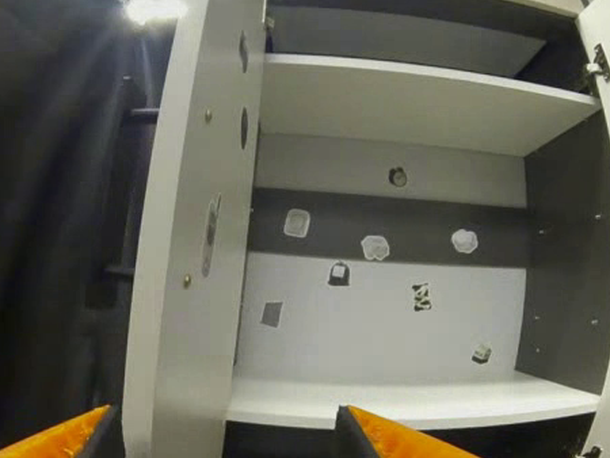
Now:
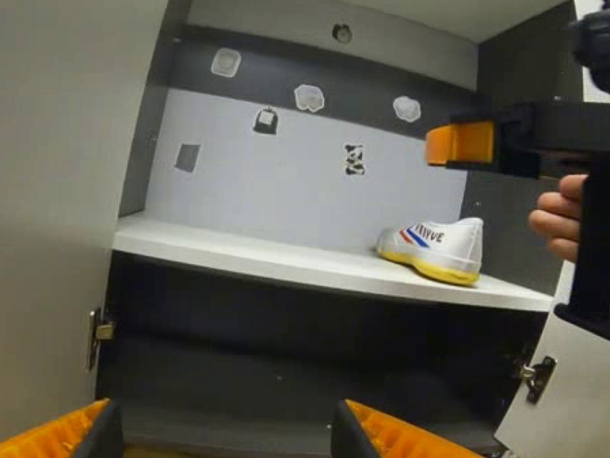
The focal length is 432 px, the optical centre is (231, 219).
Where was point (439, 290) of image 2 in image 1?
[506, 410]
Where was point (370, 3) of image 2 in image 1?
[419, 141]
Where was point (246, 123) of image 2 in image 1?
[321, 278]
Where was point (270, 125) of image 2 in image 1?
[343, 277]
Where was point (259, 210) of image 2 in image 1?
[341, 351]
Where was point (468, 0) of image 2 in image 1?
[508, 125]
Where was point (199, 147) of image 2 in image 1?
[281, 304]
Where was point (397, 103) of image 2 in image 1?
[455, 237]
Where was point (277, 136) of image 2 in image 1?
[350, 286]
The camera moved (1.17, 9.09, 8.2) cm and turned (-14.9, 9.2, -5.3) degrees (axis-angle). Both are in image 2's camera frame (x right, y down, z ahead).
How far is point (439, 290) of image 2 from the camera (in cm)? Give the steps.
Same point in image 1: (506, 410)
Lens distortion: too large to triangulate
Depth: about 35.9 cm
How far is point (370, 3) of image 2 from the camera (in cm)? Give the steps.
Same point in image 1: (419, 141)
Lens distortion: too large to triangulate
Depth: about 59.1 cm
